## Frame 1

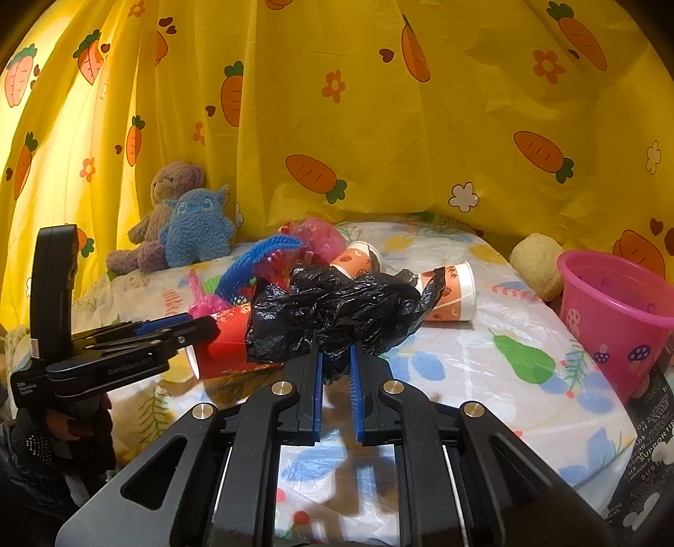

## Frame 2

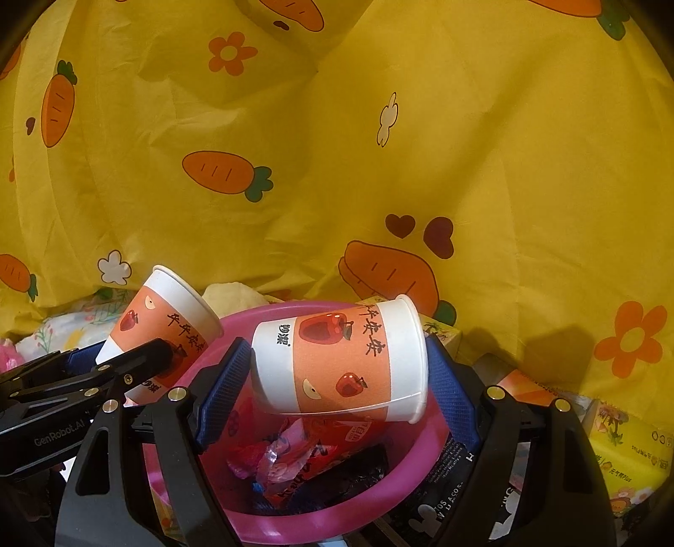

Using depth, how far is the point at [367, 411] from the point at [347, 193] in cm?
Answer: 31.9 cm
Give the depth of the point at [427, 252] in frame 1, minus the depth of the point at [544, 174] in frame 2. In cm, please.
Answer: 30.5 cm
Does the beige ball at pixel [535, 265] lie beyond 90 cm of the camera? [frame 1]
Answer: no
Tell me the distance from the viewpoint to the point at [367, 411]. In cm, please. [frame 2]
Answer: 10.8 cm
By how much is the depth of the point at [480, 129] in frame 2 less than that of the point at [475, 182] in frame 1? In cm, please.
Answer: 26.1 cm
